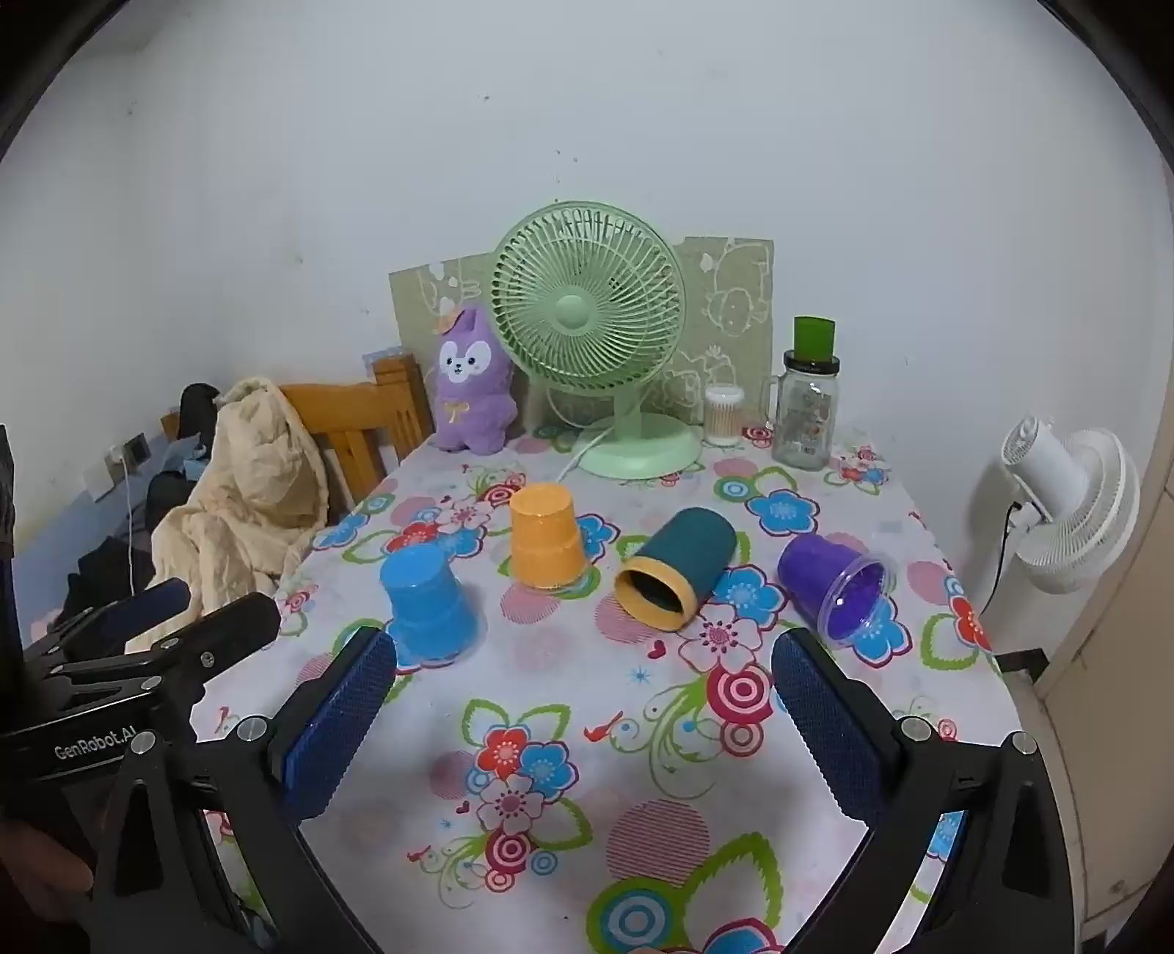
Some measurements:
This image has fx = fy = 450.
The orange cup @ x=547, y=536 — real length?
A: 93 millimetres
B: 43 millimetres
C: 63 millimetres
A: 93 millimetres
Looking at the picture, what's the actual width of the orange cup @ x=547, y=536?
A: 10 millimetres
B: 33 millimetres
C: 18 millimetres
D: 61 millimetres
D: 61 millimetres
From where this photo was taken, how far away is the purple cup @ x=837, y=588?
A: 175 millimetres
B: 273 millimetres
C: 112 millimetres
B: 273 millimetres
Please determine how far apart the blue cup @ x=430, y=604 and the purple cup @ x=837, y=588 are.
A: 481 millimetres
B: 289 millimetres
B: 289 millimetres
